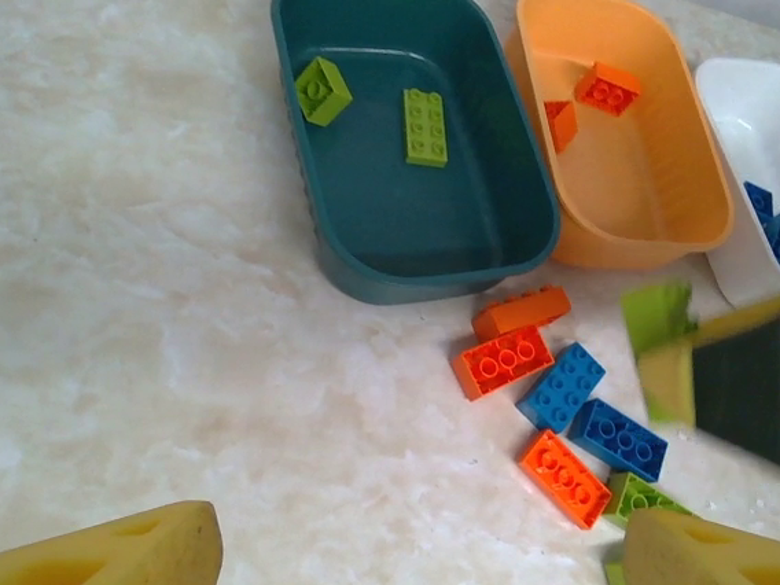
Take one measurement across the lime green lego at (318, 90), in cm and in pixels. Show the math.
True size ≈ 3.9 cm
Edge pixels: (302, 73), (340, 112)
Size in the image = √((340 − 302)² + (112 − 73)²) = 54 px
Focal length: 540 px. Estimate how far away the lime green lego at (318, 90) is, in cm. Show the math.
Depth = focal length × true size / size in the image = 540 × 3.9 / 54 = 39.0 cm
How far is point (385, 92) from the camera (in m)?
0.43
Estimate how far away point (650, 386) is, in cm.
23.3
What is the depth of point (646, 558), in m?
0.09
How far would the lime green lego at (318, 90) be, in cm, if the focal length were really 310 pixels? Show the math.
Depth = focal length × true size / size in the image = 310 × 3.9 / 54 = 22.4 cm
